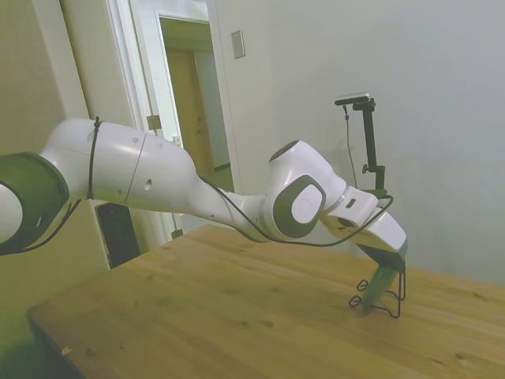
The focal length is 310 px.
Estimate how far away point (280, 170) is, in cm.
53.3
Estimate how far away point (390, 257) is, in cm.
59.5
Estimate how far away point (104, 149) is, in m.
0.384
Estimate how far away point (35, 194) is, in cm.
32.5
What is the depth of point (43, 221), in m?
0.339
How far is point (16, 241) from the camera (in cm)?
31.8
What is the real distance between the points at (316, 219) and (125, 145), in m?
0.311
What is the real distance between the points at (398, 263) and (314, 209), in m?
0.236
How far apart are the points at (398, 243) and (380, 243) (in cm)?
3.1
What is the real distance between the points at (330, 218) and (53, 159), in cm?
43.4
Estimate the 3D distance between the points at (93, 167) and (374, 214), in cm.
43.5
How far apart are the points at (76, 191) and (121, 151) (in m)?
0.075
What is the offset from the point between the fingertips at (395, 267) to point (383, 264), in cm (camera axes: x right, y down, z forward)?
-1.8, -0.1, 1.5
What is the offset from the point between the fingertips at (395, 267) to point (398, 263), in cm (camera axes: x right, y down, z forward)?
-1.1, -1.7, -3.6
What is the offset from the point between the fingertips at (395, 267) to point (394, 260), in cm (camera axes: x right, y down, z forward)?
-2.3, -2.4, -4.3
